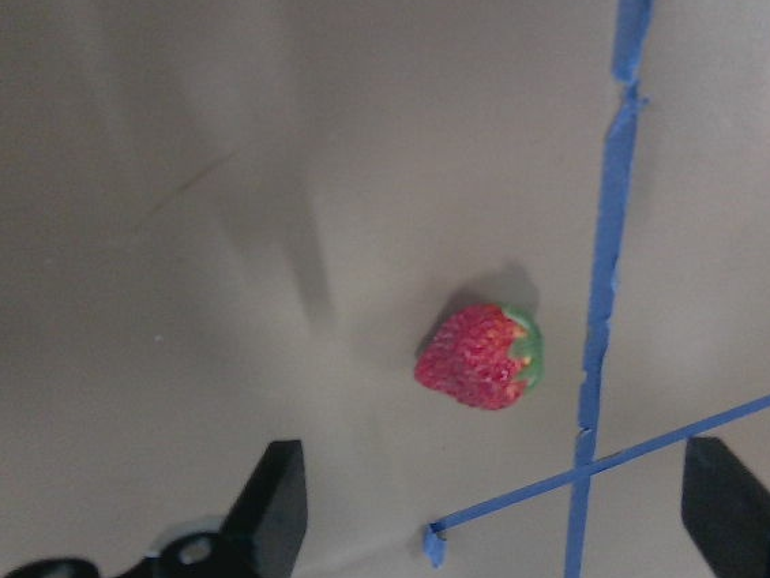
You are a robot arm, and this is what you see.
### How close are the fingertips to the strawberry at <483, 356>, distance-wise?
0.028m

